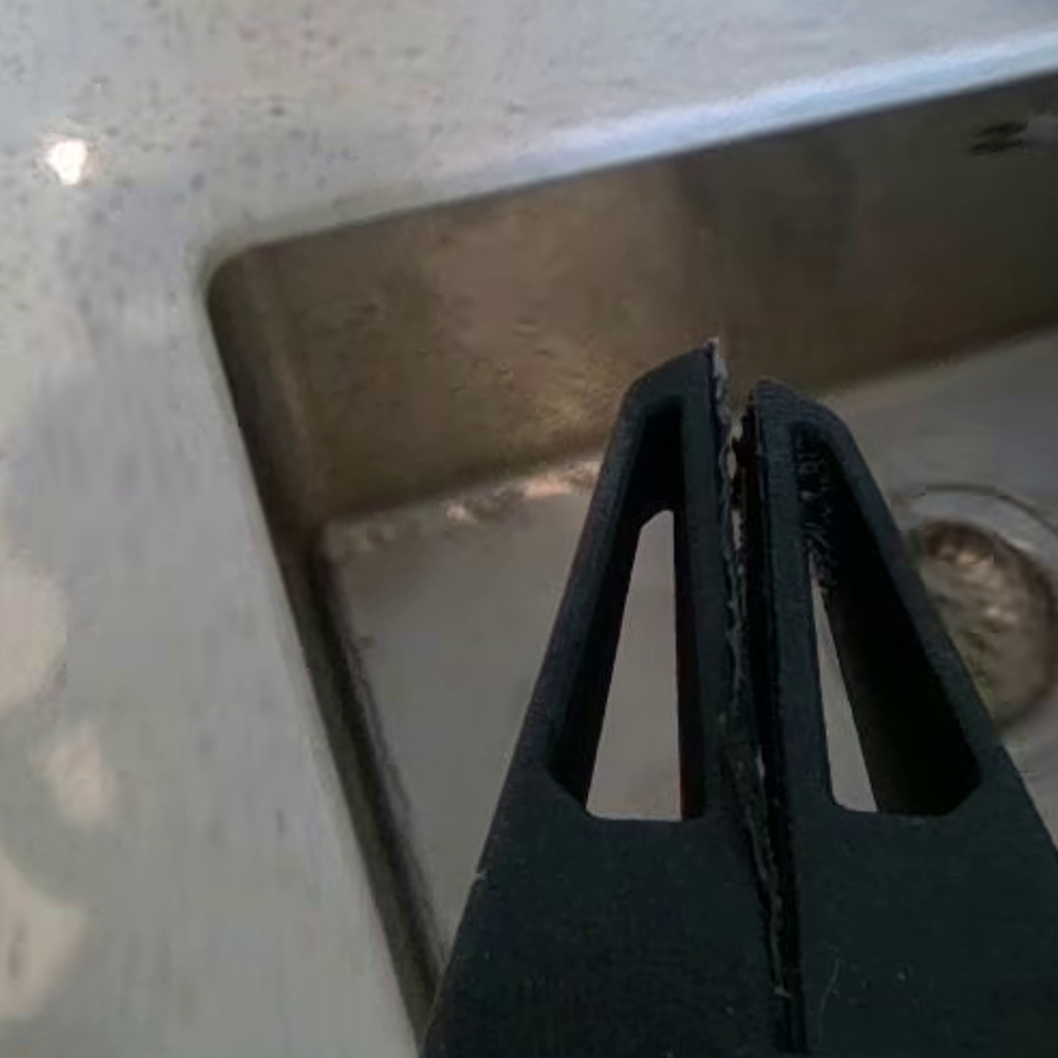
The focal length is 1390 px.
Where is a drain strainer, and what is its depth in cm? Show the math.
Position in the image: (977, 537)
Edge pixels: (951, 490), (1056, 692)
Size in pixels = √((1056 - 951)² + (692 - 490)²) = 228 px
Real size ≈ 9.0 cm
Distance from the camera = focal length × real size / size in pixels = 1390 × 9.0 / 228 = 54.9 cm
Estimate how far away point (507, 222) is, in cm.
37.9
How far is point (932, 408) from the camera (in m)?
0.575
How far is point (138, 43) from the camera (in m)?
0.359
